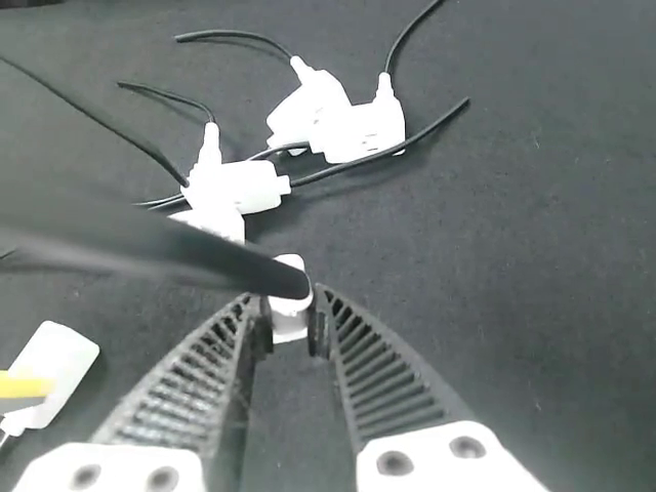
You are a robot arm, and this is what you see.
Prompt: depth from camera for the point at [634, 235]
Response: 233 mm

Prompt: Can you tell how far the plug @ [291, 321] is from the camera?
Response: 129 mm

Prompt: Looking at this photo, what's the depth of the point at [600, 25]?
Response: 300 mm

